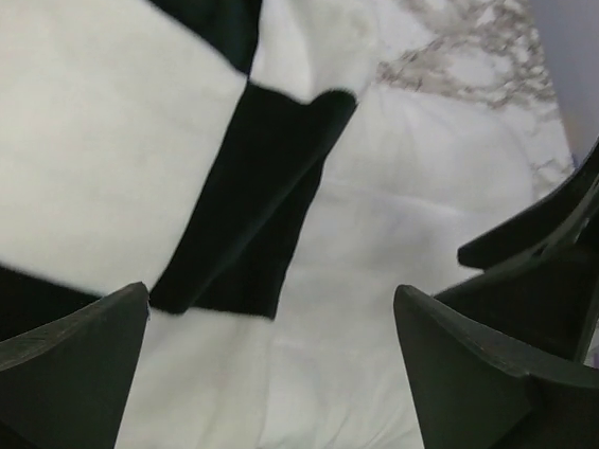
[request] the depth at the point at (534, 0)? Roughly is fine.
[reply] 23in
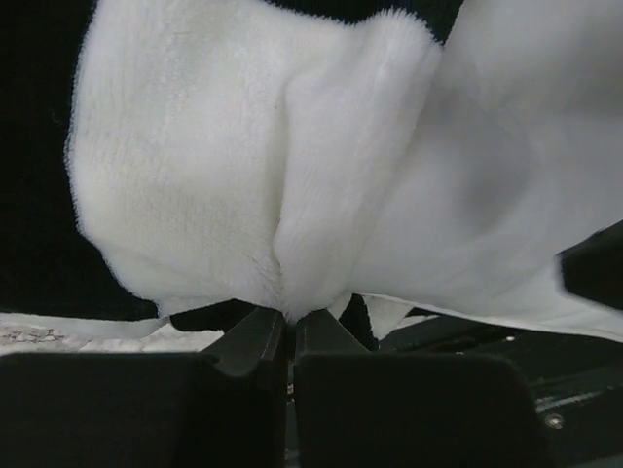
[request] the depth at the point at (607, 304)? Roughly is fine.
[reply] 3in
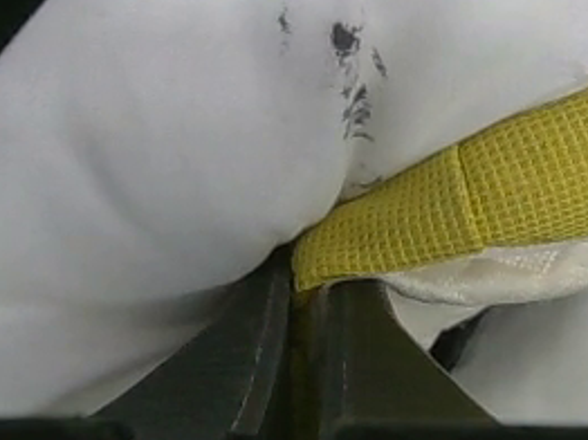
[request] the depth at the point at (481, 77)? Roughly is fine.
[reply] 4in
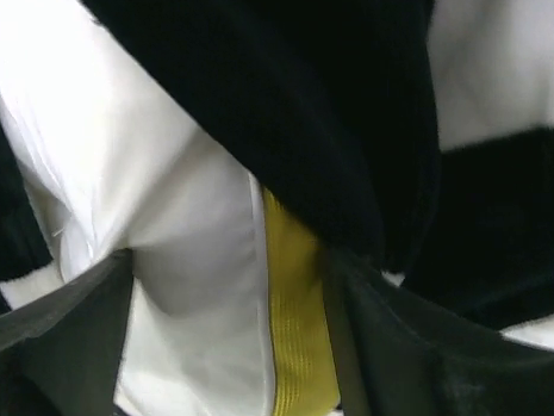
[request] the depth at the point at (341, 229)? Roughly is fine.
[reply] 5in
